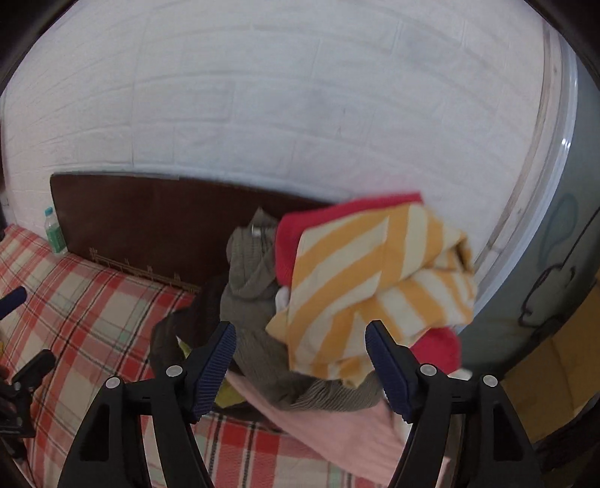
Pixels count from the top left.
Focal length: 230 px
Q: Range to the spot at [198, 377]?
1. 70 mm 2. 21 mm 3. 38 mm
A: 1
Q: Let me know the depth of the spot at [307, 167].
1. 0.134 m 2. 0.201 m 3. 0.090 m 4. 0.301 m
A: 4
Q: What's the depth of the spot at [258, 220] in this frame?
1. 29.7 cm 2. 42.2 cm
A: 1
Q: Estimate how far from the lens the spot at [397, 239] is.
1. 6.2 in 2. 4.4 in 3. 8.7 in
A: 3
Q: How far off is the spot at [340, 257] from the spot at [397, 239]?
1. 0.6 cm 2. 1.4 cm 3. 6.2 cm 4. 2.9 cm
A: 3
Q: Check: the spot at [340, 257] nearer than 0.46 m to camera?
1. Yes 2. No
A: 1
